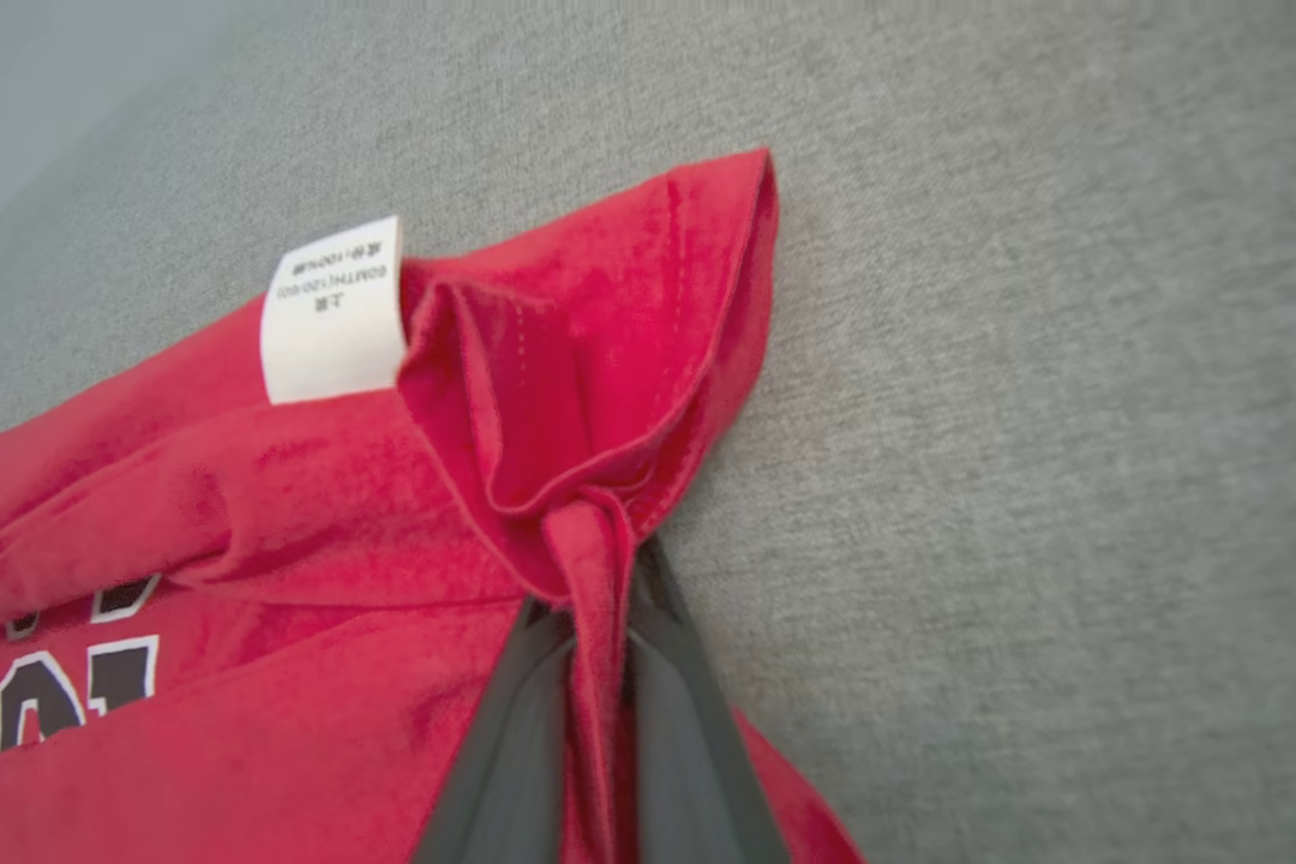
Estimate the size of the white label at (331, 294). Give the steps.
True span ~ 2.9 cm
Opposite edges: (329, 236), (335, 396)
Span in pixels = sqrt((335 - 329)**2 + (396 - 236)**2) = 160 px
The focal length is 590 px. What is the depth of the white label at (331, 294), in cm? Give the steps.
Depth = focal length * true span / span in pixels = 590 * 2.9 / 160 = 10.7 cm
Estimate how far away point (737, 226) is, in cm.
9.2
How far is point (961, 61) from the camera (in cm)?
9.7
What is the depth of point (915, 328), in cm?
8.8
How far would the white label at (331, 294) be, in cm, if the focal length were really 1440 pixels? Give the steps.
Depth = focal length * true span / span in pixels = 1440 * 2.9 / 160 = 26.1 cm
